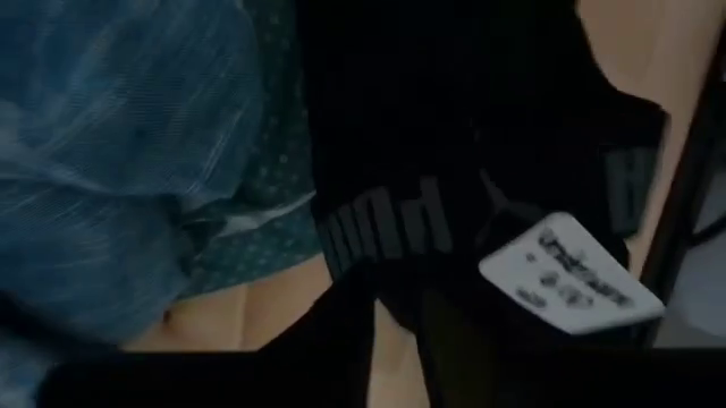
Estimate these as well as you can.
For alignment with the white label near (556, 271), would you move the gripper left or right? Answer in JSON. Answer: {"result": "right"}
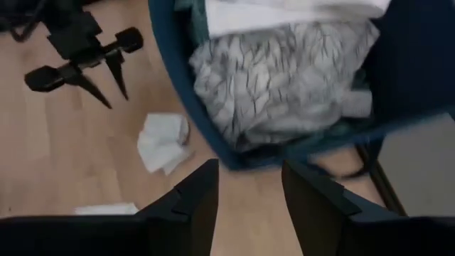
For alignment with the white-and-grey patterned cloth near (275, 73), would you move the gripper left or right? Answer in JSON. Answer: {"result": "right"}
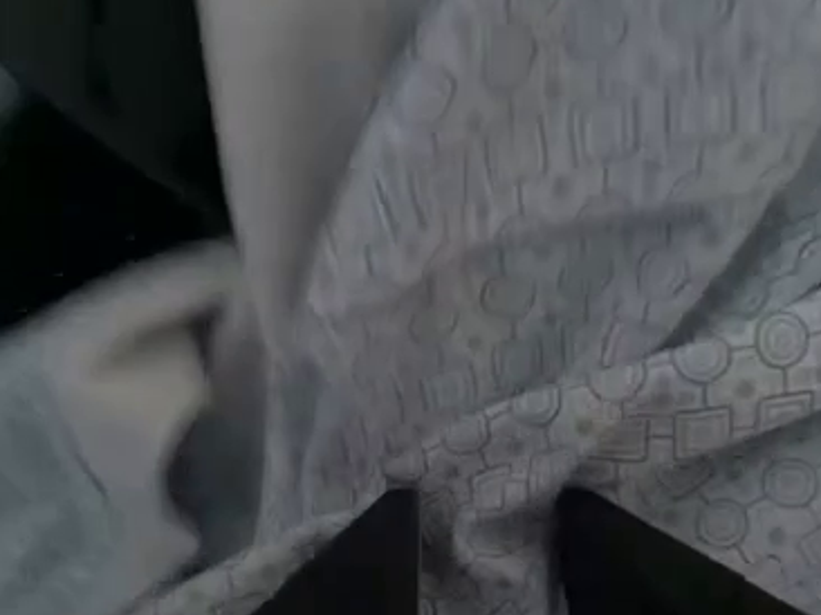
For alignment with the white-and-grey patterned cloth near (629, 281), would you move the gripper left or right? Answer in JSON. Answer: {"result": "right"}
